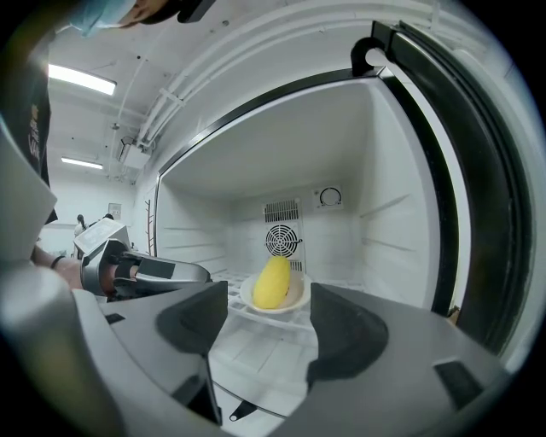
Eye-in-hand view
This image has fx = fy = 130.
- I want the depth gap: how far behind the yellow corn cob at pixel [273, 282] is pixel [239, 284] in inches?
- 4.1 inches.
- What's the depth of pixel [340, 134] in this frame in inches?
- Estimated at 5.1 inches.
- Which is nearest the camera out of pixel [317, 190] and pixel [229, 241]?
- Pixel [317, 190] is nearer.
- Need depth of pixel [358, 181] from the camera. Measure in inches.
- Close to 7.5 inches.
- I want to know how far pixel [234, 119] is from the camera. Measure in inches.
- 4.8 inches.
